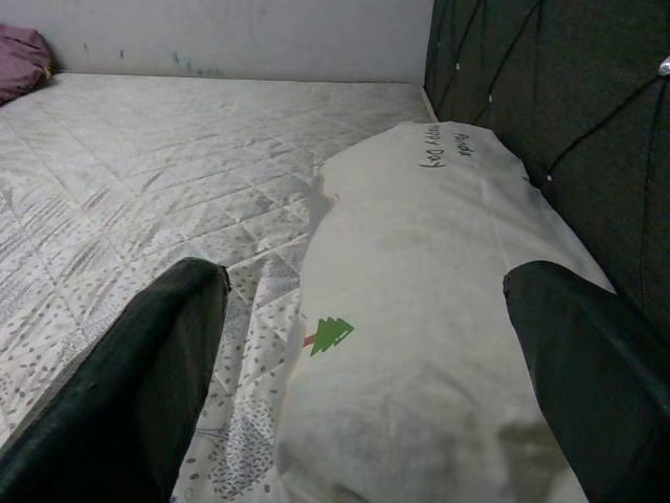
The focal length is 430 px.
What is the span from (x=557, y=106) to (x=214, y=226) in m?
0.545

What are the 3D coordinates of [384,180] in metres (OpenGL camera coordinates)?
(0.060, 0.083, -0.527)

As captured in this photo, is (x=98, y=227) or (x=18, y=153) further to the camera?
(x=18, y=153)

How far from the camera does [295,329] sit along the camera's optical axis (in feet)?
1.481

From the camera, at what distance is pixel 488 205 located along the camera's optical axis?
1.467 ft

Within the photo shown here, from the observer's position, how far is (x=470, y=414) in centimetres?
31.4

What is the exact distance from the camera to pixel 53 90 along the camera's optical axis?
1.309 metres

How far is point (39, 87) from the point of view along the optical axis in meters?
1.321

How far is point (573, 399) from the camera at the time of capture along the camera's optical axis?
0.079 meters

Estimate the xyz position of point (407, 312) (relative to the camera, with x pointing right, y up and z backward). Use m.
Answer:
(0.061, -0.056, -0.365)

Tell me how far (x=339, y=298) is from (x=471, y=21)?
2.416ft

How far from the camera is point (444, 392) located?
0.322 metres

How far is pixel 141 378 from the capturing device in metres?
0.062

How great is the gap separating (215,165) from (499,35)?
0.602 metres

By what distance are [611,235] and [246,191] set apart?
622 millimetres

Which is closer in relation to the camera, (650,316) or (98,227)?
(650,316)

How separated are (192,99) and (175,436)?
1340 millimetres

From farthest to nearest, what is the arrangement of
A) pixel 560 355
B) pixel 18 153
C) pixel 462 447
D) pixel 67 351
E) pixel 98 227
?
1. pixel 18 153
2. pixel 98 227
3. pixel 67 351
4. pixel 462 447
5. pixel 560 355

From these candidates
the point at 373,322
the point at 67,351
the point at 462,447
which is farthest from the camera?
the point at 67,351

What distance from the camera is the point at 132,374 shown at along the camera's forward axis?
61mm

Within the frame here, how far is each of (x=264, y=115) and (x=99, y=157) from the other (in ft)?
1.398

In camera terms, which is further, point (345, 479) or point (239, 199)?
point (239, 199)

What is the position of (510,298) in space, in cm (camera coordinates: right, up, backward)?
(4.3, -1.3, -10.6)
